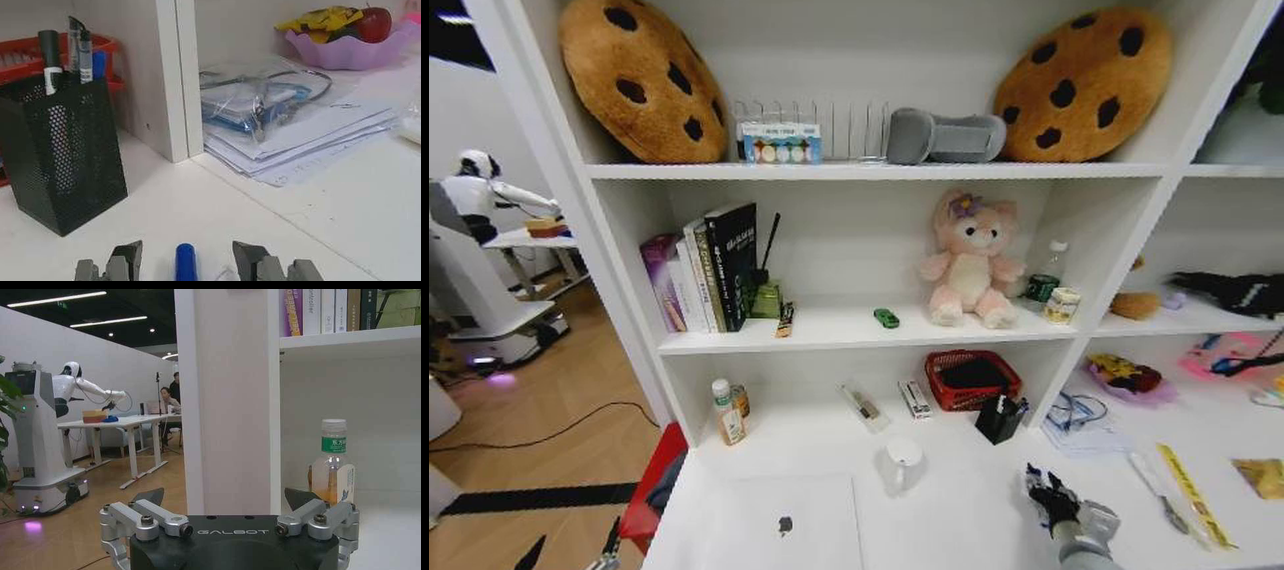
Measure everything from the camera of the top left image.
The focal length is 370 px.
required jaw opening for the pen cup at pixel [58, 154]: 4 inches.
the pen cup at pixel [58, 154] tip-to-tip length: 5 inches.
